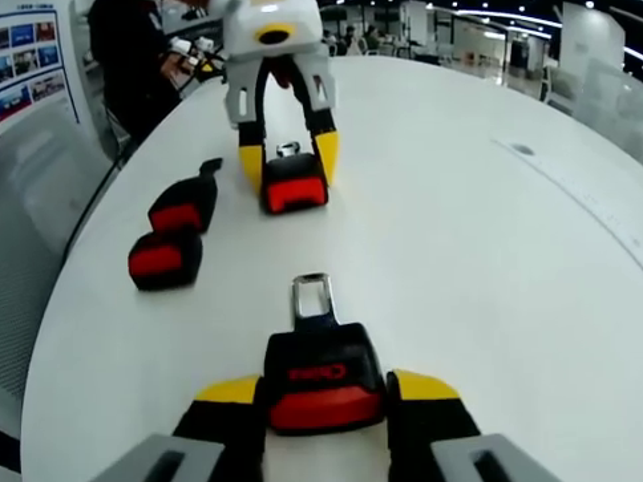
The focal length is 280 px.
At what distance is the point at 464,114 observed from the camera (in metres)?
0.432

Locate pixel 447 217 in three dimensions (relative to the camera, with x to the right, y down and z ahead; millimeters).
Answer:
(100, -20, 208)

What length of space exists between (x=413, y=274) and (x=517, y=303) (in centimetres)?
7.3

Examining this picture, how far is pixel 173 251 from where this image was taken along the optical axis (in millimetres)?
161

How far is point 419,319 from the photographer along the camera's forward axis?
144mm

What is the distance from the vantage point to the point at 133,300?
16.7 centimetres

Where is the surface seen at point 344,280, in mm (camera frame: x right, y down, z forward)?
(14, 24, 169)

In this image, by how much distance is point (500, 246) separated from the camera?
17.9 cm

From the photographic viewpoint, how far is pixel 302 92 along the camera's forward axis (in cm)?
22.5

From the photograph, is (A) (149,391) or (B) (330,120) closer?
(A) (149,391)

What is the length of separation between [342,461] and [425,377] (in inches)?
2.06

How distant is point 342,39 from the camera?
482.4 cm

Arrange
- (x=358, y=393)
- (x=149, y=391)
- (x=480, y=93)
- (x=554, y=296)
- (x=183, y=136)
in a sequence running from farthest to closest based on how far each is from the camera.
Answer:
(x=480, y=93) > (x=183, y=136) > (x=554, y=296) > (x=149, y=391) > (x=358, y=393)

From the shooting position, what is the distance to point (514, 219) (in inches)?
7.93

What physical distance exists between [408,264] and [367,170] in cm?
13.0

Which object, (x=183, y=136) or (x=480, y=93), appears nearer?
(x=183, y=136)

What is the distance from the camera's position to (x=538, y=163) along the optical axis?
0.284 m

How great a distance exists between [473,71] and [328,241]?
6.158 m

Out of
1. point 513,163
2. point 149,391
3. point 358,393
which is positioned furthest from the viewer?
point 513,163

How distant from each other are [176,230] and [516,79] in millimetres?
6283

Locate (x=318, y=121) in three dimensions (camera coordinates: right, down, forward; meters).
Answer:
(-0.003, -0.104, 0.227)

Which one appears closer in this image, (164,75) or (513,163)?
(513,163)

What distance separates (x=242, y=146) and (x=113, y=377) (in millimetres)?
204
